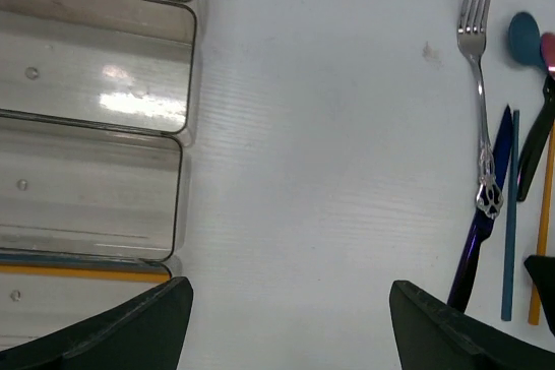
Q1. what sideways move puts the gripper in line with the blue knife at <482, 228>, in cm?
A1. right 15.9 centimetres

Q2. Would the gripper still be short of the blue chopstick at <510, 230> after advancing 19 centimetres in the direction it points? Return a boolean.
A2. false

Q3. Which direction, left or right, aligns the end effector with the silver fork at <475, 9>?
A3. right

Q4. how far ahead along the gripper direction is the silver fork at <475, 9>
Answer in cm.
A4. 28.1 centimetres

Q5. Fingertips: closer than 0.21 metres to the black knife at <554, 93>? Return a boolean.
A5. false

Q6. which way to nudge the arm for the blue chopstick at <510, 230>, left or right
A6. right

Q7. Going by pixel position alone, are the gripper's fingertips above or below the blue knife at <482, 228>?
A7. below

